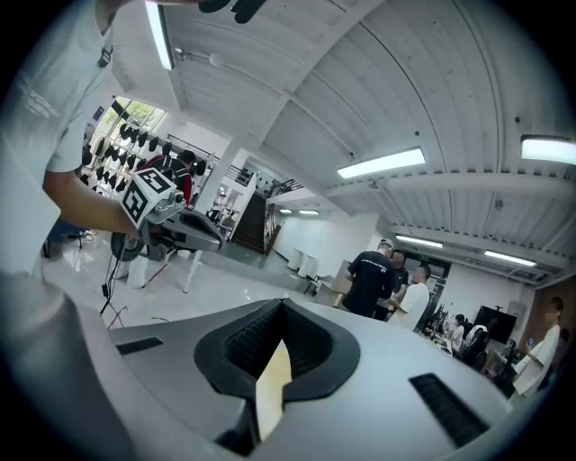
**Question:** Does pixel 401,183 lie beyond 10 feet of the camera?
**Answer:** No.

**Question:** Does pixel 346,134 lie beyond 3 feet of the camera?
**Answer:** Yes.

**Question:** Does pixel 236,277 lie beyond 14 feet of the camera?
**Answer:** No.

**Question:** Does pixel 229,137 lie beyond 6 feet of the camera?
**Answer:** Yes.

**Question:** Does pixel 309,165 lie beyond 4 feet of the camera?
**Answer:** Yes.

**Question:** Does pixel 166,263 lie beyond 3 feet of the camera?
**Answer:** Yes.

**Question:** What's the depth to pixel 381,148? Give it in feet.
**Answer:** 4.8 feet.

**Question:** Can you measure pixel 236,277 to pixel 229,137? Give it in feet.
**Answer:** 10.1 feet.

